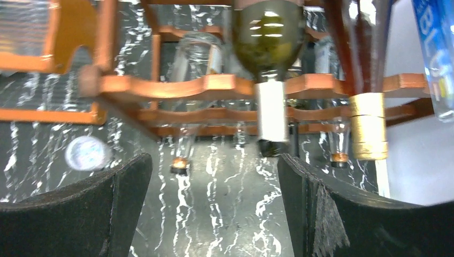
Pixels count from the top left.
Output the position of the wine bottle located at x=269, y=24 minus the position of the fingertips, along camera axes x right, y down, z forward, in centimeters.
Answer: (4.4, -10.9, 4.9)
